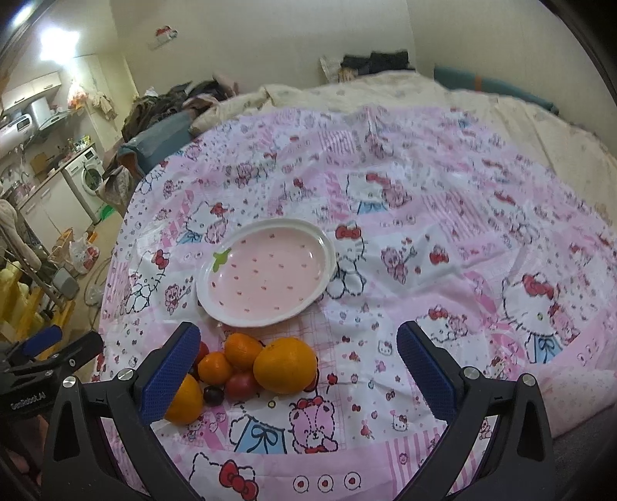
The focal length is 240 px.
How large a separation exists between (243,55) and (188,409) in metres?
1.75

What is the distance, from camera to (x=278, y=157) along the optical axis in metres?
0.55

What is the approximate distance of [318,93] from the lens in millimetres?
1020

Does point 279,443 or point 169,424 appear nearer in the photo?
point 279,443

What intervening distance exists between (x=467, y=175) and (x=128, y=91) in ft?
13.13

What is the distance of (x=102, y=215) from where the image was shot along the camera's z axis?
2032 millimetres

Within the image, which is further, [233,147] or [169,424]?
[233,147]

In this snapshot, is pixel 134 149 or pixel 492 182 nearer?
pixel 492 182

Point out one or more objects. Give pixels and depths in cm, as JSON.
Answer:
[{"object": "empty pink strawberry plate", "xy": [266, 271], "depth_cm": 34.4}, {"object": "bed", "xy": [443, 185], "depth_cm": 34.4}, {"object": "dark plum", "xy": [213, 395], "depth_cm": 21.5}]

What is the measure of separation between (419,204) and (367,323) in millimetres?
218

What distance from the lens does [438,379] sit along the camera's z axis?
0.216 ft

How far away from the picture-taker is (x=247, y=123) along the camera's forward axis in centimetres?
72.5

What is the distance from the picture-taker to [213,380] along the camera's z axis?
218mm

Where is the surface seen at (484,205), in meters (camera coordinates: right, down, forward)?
(0.318, -0.088, 0.309)

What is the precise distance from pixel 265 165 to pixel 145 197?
311 mm

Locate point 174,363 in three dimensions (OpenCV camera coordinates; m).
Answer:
(-0.052, 0.044, 0.082)

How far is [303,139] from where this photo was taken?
553mm

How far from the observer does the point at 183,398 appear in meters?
0.19
